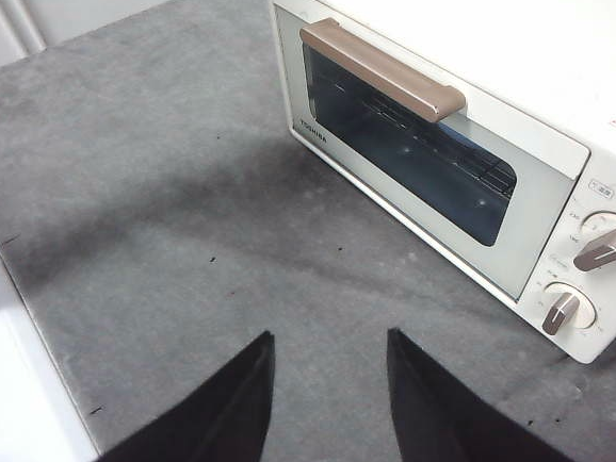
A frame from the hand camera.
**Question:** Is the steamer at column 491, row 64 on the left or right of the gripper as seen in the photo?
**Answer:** I'd say right.

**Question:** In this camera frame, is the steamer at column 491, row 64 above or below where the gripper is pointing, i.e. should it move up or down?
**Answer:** Up, as the camera sees it.

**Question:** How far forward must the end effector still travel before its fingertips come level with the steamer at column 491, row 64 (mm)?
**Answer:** 202 millimeters along the approach axis.

